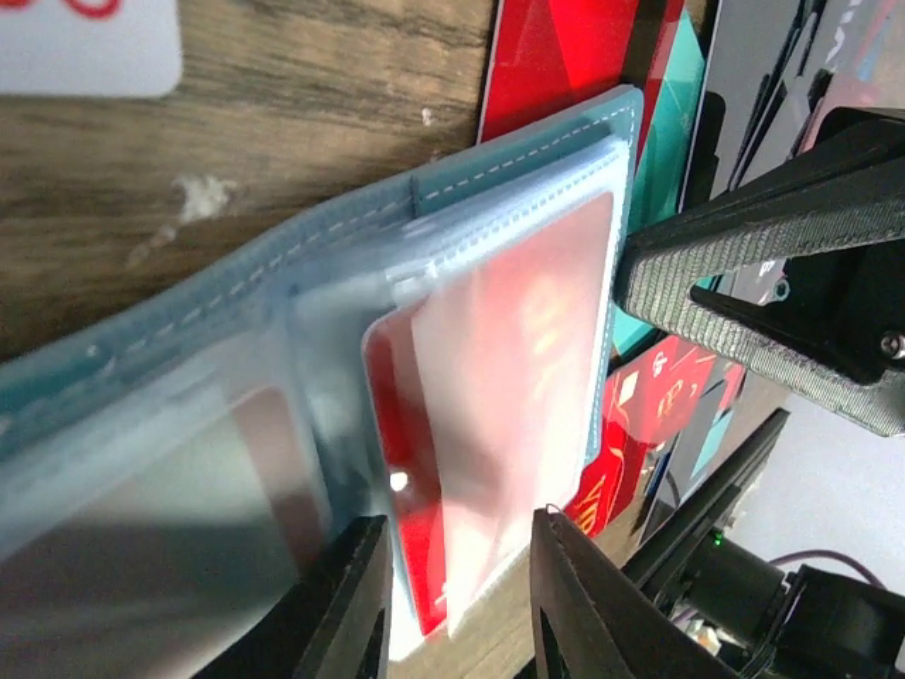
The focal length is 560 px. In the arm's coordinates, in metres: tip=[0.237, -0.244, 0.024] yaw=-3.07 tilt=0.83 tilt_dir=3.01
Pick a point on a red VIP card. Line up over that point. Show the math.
Red VIP card: at (560, 53)
Going straight down, the gripper lands at: (434, 524)
Error right in the image ≈ 0.041 m
Error up in the image ≈ 0.071 m
Image right, in the arm's axes = (cos(yaw), sin(yaw)) = (cos(-3.07), sin(-3.07)) = (-0.997, -0.072)
Image up, in the arm's axes = (-sin(yaw), cos(yaw)) = (0.072, -0.997)
Move = error right × image right + error up × image up = 0.041 × (-0.997, -0.072) + 0.071 × (0.072, -0.997) = (-0.036, -0.074) m
Goal = tip + move = (0.237, -0.244) + (-0.036, -0.074) = (0.201, -0.318) m
Length of the move = √((-0.036)² + (-0.074)²) = 0.082 m
Lined up already (within 0.02 m)? 0.082 ≥ 0.02, so no
